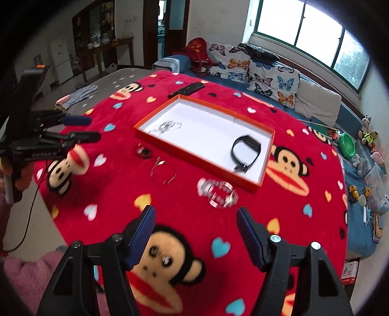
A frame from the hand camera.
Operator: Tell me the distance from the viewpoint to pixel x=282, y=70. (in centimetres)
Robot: 115.7 centimetres
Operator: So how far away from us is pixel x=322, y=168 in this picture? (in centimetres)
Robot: 33.2 centimetres
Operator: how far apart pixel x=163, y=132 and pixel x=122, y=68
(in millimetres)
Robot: 3159 millimetres
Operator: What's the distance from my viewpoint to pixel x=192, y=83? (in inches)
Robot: 19.6 inches
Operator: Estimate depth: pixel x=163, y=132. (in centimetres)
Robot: 34.9 centimetres
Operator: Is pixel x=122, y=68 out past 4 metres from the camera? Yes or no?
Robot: no
